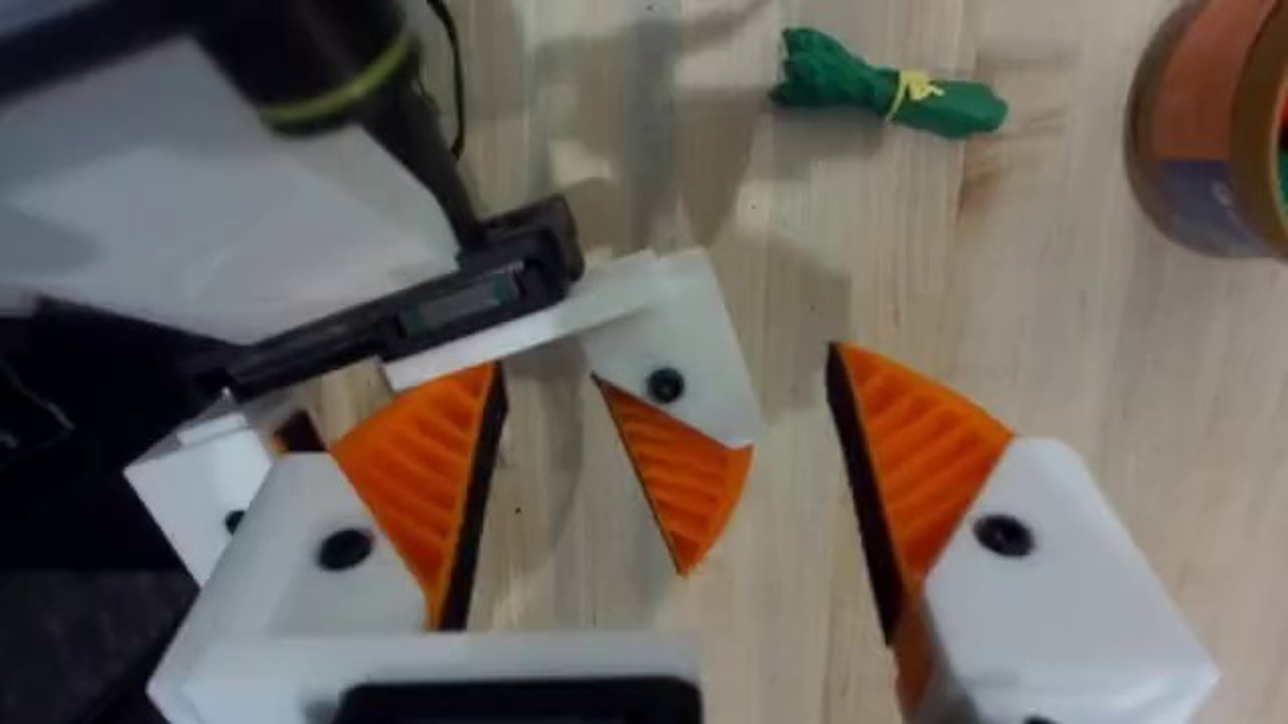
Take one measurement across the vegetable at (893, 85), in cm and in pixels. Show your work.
Physical span ≈ 10.1 cm
Opposite edges: (782, 64), (1007, 107)
Apparent span = sqrt((1007 - 782)^2 + (107 - 64)^2) = 229 px
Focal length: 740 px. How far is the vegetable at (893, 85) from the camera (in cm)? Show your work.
Depth = focal length * physical span / apparent span = 740 * 10.1 / 229 = 32.6 cm
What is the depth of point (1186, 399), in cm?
39.1
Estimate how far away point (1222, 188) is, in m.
0.291
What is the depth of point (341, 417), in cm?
39.5
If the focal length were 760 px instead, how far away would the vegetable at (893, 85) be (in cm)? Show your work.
Depth = focal length * physical span / apparent span = 760 * 10.1 / 229 = 33.5 cm
